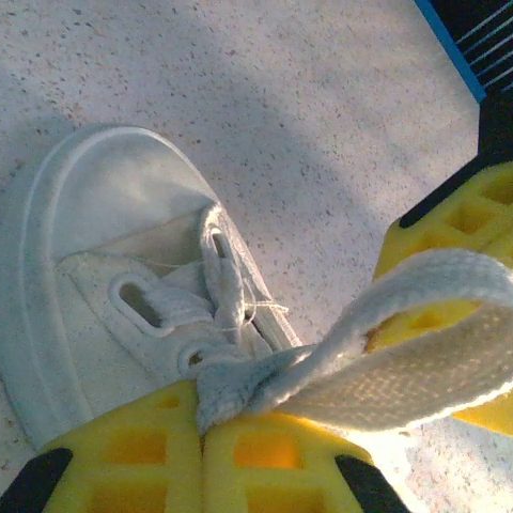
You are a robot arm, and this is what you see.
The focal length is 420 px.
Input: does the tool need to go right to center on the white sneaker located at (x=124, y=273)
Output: no
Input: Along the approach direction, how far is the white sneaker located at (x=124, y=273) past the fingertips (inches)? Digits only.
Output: 1.8
